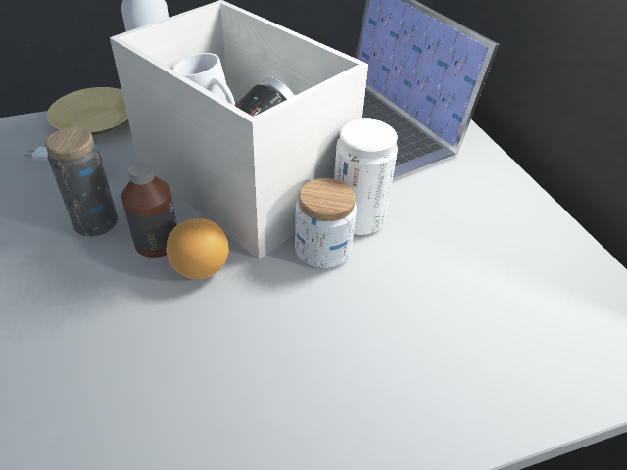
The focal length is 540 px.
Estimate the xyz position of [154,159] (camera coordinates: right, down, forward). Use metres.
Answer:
(-0.249, -0.119, 0.837)

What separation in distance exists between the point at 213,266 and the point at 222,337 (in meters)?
0.091

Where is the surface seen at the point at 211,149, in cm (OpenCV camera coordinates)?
(-13.2, -11.1, 69.3)

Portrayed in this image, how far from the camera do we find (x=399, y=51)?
3.206 feet

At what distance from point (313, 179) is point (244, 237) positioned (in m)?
0.125

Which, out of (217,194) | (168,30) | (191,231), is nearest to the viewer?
(191,231)

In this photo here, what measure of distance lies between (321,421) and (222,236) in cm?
26.2

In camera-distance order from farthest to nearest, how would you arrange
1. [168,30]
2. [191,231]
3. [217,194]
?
1. [168,30]
2. [217,194]
3. [191,231]

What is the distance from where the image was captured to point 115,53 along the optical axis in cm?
75.3

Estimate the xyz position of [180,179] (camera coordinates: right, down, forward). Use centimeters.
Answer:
(-19.9, -8.3, 80.5)

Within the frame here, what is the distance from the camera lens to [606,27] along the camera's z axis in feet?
2.513

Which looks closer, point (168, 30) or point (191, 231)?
point (191, 231)

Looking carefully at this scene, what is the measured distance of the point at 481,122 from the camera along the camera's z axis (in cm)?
108.0

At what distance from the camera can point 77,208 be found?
28.52 inches

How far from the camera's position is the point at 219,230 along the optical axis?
69.9 cm

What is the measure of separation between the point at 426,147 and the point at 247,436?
580mm

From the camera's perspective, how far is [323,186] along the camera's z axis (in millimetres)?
709

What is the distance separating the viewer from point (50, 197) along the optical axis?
2.717ft

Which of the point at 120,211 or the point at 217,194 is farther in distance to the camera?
the point at 120,211

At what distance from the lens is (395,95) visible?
1.015m

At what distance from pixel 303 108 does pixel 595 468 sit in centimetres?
82.9

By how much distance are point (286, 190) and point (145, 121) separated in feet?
0.828
